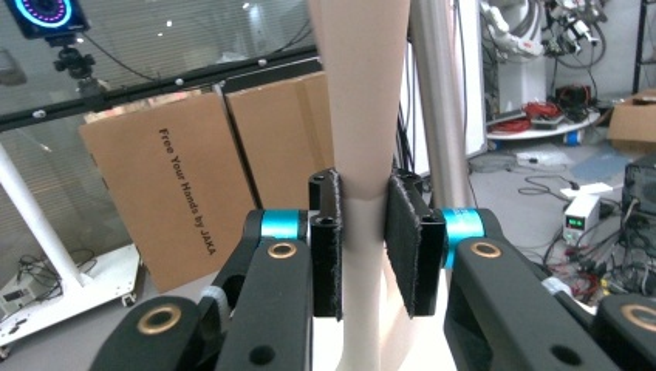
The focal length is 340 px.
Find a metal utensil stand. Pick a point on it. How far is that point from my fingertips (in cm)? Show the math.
Where the fingertips would meet: at (355, 204), depth ≈ 11.2 cm
Metal utensil stand: at (437, 101), depth ≈ 16.5 cm
Forward = object depth − fingertip depth = 16.5 − 11.2 = 5.3 cm
Right of the fingertips ≈ 4.5 cm
Down from the fingertips ≈ -4.8 cm
Straight-line distance = √(forward² + right² + down²) = √(5.3² + 4.5² + (-4.8)²) = 8.4 cm
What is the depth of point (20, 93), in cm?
200.9
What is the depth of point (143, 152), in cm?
156.3
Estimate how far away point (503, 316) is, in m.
0.052
